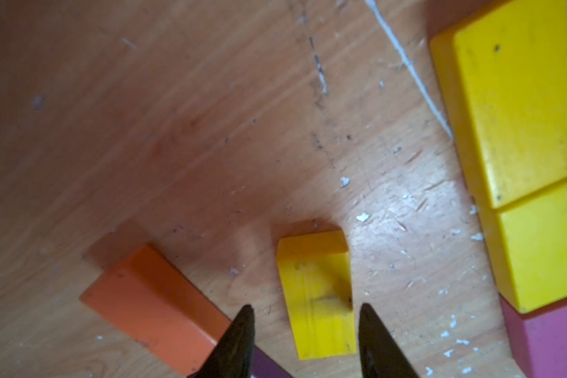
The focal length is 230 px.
Operator question: how far should I jog the arm left/right and up/down to center on the short yellow block @ (316, 296)?

0.4 centimeters to the right / 0.7 centimeters up.

distance camera the short yellow block @ (316, 296)

9.5 centimeters.

